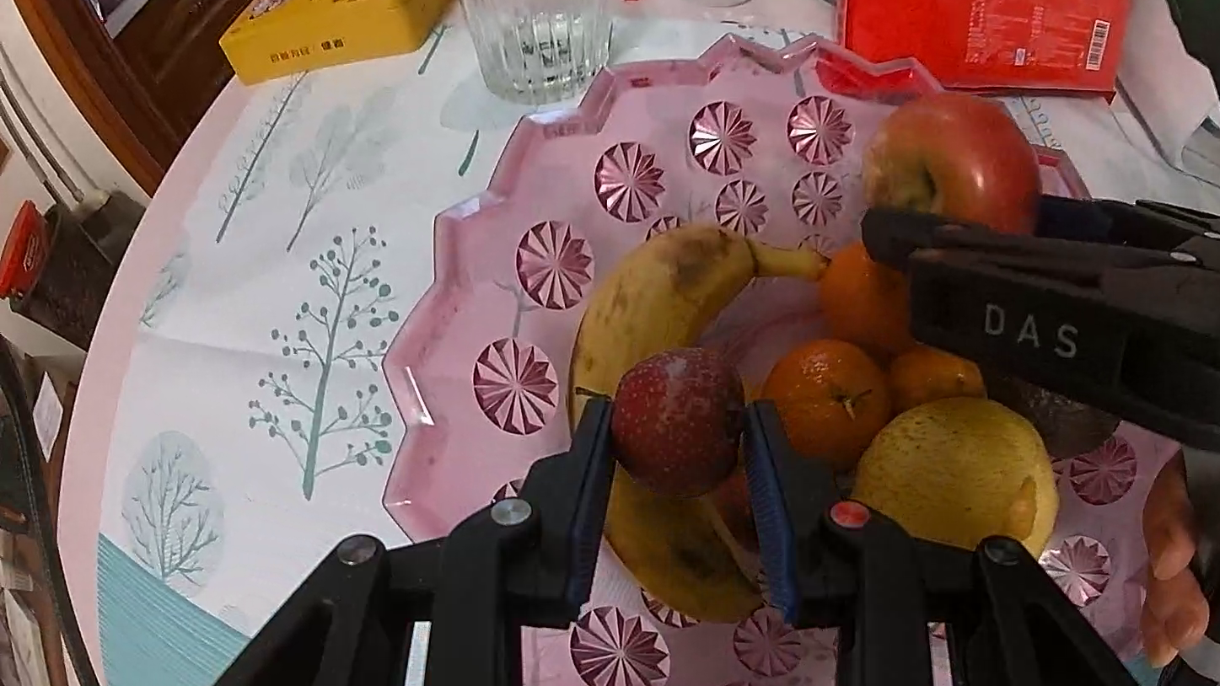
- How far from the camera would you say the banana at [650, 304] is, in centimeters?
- Depth: 15.3 cm.
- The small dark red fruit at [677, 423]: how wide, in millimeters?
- Best guess: 28 mm.
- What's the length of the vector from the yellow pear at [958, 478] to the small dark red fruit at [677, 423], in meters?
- It's about 0.075 m.
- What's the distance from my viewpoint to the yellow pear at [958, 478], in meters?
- 0.110 m.
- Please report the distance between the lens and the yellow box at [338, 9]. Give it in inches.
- Approximately 10.1 in.
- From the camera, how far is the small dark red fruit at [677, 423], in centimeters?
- I'd estimate 10.0 cm.
